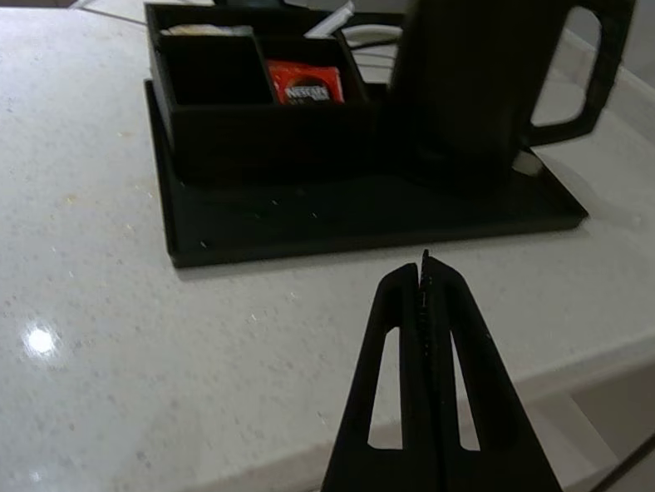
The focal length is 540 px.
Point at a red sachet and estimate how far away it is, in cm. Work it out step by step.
Position in the image: (304, 82)
Opposite edges: (271, 82), (341, 82)
Span in the image = 341 - 271 = 70 px
Real span ≈ 6.2 cm
Depth = focal length * real span / span in the image = 540 * 6.2 / 70 = 47.8 cm
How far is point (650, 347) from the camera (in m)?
0.40
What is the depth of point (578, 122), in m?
0.44
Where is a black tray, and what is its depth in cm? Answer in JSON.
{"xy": [357, 220], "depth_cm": 42.1}
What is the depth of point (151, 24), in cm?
40.9
